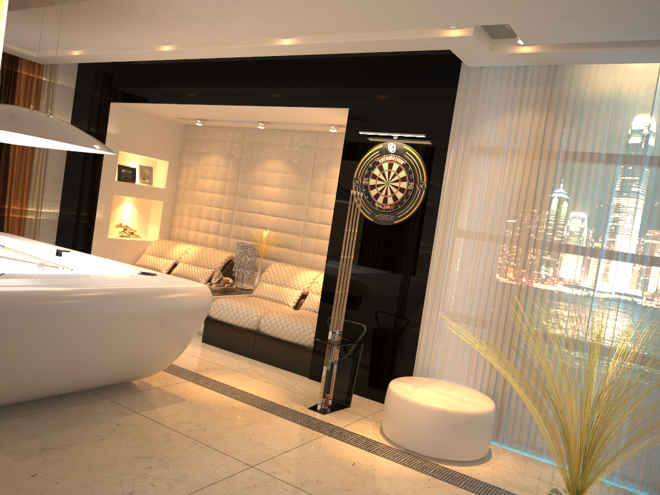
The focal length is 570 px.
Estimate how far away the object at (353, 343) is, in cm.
428.7
